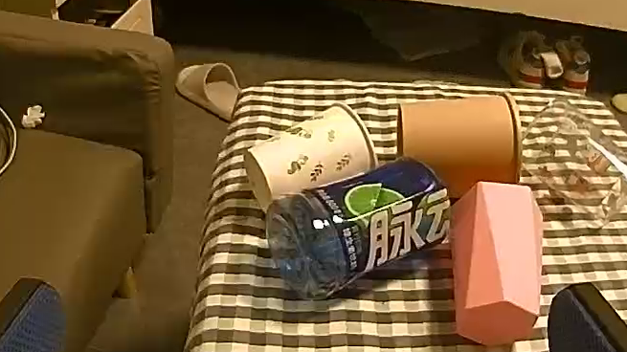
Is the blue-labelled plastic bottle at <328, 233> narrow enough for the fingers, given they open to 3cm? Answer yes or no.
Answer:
No.
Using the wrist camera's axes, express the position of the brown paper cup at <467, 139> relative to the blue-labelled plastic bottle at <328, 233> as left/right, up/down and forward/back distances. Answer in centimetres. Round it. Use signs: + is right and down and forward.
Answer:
[10, -5, 7]
